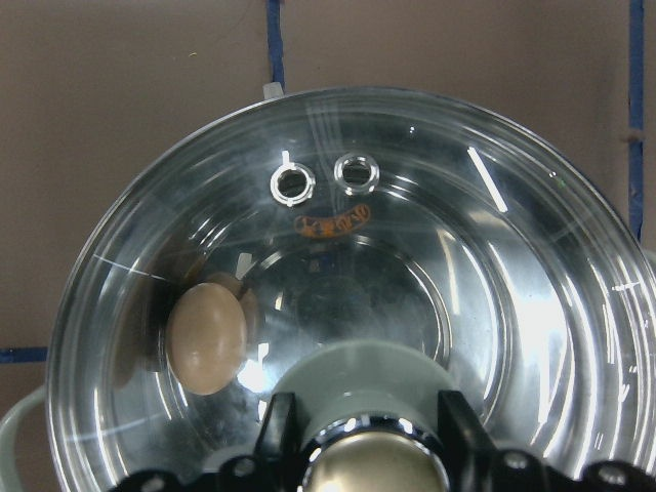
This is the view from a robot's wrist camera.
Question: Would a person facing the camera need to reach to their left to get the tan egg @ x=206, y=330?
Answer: no

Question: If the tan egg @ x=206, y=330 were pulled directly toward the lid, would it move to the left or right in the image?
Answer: right

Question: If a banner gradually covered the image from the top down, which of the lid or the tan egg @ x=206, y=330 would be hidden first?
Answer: the lid

